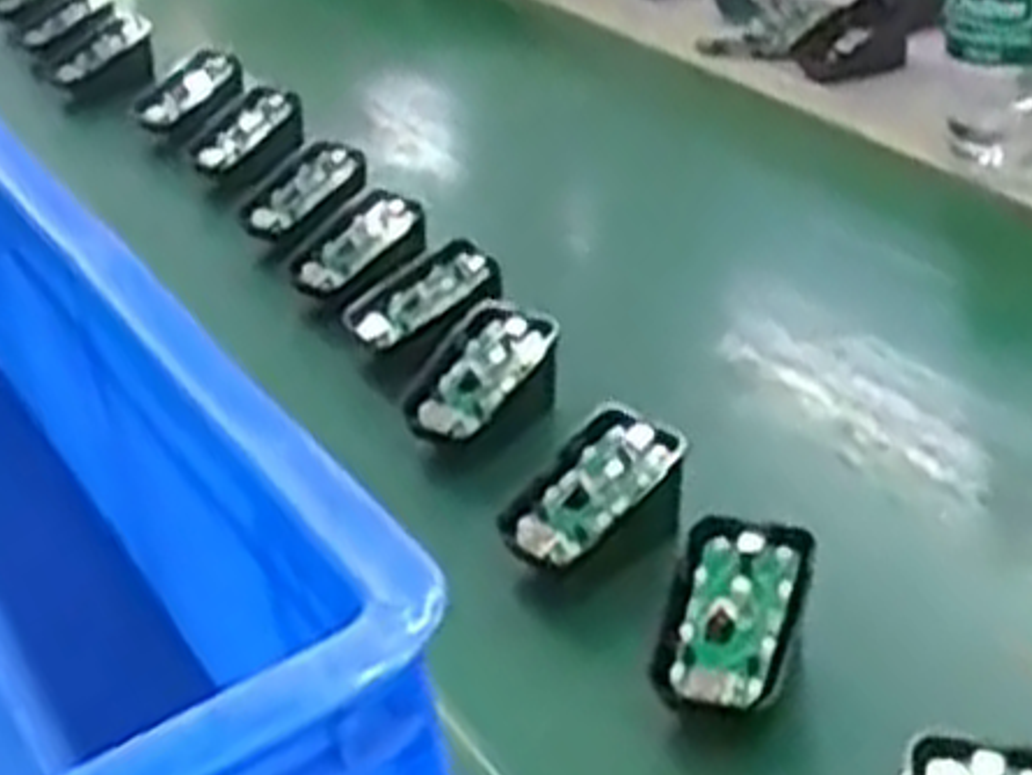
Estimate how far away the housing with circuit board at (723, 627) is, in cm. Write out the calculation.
Endpoints: (754, 522), (709, 711)
True span ≈ 6.2 cm
Span in the image = √((754 - 709)² + (711 - 522)²) = 194 px
Focal length ≈ 1740 px
Distance = focal length × true span / span in the image = 1740 × 6.2 / 194 = 55.6 cm
